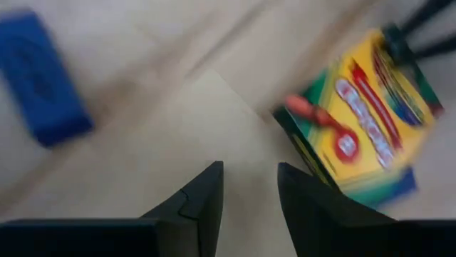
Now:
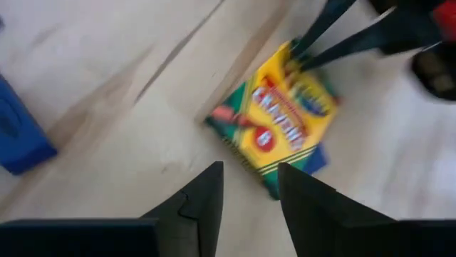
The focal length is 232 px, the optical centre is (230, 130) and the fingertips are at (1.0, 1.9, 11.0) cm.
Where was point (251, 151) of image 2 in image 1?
[327, 158]
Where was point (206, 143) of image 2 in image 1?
[269, 140]
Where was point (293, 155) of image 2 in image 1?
[379, 171]
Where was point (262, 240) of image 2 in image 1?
out of view
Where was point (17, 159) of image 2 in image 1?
[47, 127]
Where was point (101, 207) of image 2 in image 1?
[135, 201]
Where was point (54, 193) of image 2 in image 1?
[83, 175]
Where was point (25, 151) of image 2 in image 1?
[55, 119]
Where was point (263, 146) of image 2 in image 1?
[343, 154]
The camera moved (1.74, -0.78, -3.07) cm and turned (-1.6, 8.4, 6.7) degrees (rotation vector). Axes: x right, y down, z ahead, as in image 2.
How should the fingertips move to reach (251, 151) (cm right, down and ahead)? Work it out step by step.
In image 1: (327, 158)
Lens distortion: small
Corrected for the turn = (327, 158) rotated by (1.6, -8.4, -6.7) degrees = (291, 141)
Parallax in x = 291 - 251 = 40 px
Pixels from centre = 291 - 230 = 61 px
Depth = (focal length * move right - pixels from centre * move ahead) / parallax = (232 * 1.74 - 61 * (-3.07)) / 40 = (403.68 - (-187.27)) / 40 = 590.95 / 40 = 14.8 cm
Right of the camera = (x - centre x) * depth / focal length = (251 - 230) * 14.8 / 232 = 1.3 cm
Down from the camera = (y - centre y) * depth / focal length = (151 - 130) * 14.8 / 232 = 1.3 cm
Offset = (right, down, depth) - fingertips = (1.3, 1.3, 14.8) - (1.0, 1.9, 11.0) = (0.3, -0.6, 3.8) cm
Between the fingers? no
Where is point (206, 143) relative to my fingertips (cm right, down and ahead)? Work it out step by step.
In image 1: (269, 140)
Lens distortion: small
Corrected for the turn = (269, 140) rotated by (1.6, -8.4, -6.7) degrees = (235, 131)
Parallax in x = 235 - 206 = 29 px
Pixels from centre = 235 - 230 = 5 px
Depth = (focal length * move right - pixels from centre * move ahead) / parallax = (232 * 1.74 - 5 * (-3.07)) / 29 = (403.68 - (-15.35)) / 29 = 419.03 / 29 = 14.4 cm
Right of the camera = (x - centre x) * depth / focal length = (206 - 230) * 14.4 / 232 = -1.5 cm
Down from the camera = (y - centre y) * depth / focal length = (143 - 130) * 14.4 / 232 = 0.8 cm
Offset = (right, down, depth) - fingertips = (-1.5, 0.8, 14.4) - (1.0, 1.9, 11.0) = (-2.5, -1.1, 3.4) cm
Between the fingers? no
